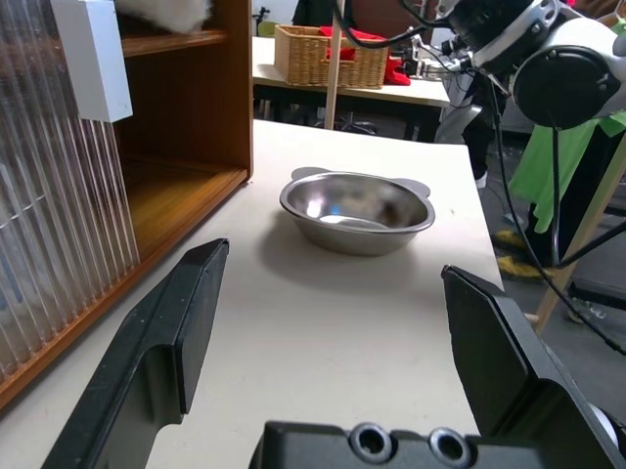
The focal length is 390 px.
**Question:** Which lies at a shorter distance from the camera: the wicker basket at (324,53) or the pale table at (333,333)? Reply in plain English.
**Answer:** Going with the pale table.

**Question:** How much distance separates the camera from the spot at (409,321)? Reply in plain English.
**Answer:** Around 28.1 centimetres.

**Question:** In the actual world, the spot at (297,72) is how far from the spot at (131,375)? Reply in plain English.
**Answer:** Looks like 106.3 centimetres.

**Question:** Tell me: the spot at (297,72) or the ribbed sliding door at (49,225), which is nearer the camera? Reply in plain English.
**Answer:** The ribbed sliding door at (49,225) is closest.

